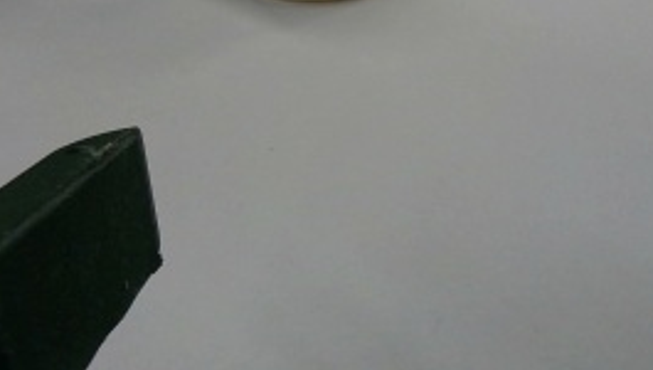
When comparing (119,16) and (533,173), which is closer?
(533,173)

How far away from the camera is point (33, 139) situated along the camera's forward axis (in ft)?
0.778

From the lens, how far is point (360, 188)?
200 mm

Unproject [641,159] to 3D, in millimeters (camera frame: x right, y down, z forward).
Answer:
(126, -10, 202)

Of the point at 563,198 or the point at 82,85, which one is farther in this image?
the point at 82,85

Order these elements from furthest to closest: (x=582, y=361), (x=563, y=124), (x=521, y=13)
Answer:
(x=521, y=13)
(x=563, y=124)
(x=582, y=361)

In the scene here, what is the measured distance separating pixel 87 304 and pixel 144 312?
98 millimetres

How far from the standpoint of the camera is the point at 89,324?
7.5 centimetres

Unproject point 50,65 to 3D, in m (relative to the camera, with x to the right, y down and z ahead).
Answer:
(-0.139, -0.061, 0.284)

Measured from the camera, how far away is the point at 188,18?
318mm

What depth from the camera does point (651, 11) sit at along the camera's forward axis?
29.9 centimetres

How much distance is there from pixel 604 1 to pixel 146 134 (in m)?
0.279

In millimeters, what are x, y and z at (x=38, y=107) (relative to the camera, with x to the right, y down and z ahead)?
(-130, -36, 255)

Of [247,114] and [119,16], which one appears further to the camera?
[119,16]

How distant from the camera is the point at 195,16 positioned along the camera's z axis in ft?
1.056

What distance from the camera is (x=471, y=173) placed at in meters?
0.202

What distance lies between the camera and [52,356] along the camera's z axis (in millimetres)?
68

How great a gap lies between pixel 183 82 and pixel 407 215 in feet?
0.452

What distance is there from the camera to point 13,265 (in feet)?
0.199

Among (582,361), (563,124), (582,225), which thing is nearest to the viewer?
(582,361)

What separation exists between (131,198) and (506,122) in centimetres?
18.1

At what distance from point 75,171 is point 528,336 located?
0.126 meters

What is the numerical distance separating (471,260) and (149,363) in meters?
0.100
